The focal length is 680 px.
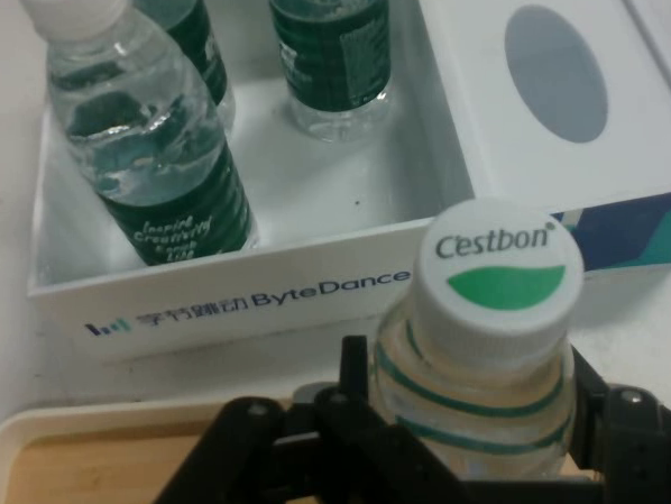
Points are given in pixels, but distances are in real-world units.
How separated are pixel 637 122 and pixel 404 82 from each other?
155mm

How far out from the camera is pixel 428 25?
33.9 centimetres

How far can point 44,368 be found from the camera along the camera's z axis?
35.3cm

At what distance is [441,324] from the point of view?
0.131m

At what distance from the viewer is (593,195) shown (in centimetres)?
28.4

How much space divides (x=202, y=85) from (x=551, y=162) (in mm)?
151

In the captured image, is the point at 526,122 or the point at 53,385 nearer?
the point at 526,122

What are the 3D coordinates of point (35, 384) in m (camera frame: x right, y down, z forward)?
(-0.152, 0.067, 0.349)

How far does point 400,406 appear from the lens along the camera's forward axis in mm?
155

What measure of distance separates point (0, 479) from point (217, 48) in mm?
240

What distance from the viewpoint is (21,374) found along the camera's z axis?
353 mm

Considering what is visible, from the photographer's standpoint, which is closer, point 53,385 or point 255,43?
point 53,385

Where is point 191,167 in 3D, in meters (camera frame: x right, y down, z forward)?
(-0.058, -0.034, 0.275)

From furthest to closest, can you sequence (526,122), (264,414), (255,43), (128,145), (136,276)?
1. (255,43)
2. (526,122)
3. (136,276)
4. (128,145)
5. (264,414)

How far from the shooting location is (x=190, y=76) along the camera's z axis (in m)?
0.264

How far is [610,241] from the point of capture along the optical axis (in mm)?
313

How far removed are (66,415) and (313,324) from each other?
0.404ft

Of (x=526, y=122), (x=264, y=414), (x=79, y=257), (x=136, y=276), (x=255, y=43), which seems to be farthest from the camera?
(x=255, y=43)

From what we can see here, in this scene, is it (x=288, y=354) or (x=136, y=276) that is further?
(x=288, y=354)

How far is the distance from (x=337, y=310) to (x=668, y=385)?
6.16 inches

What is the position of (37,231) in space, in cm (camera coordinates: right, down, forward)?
(-13.0, -0.9, 30.1)

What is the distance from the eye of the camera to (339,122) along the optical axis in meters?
0.383

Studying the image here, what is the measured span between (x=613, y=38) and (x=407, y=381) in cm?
24.6
